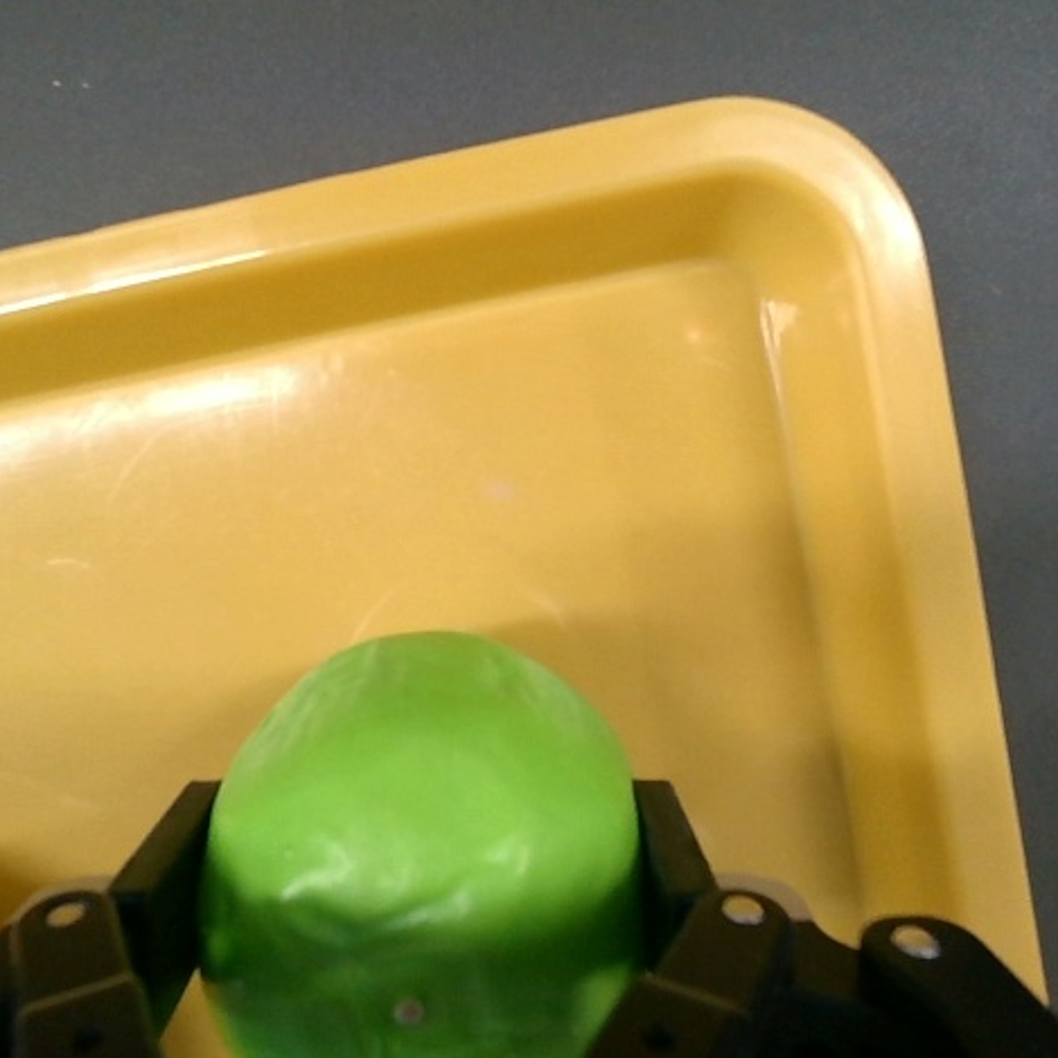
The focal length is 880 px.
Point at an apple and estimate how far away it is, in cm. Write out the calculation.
Position in the image: (420, 847)
Edge pixels: (208, 844), (639, 844)
Apparent size = 639 - 208 = 431 px
Real size ~ 6.5 cm
Distance from the camera = focal length * real size / apparent size = 880 * 6.5 / 431 = 13.3 cm
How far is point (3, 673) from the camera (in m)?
0.207
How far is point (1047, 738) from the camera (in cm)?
19.9
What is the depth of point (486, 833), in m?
0.122
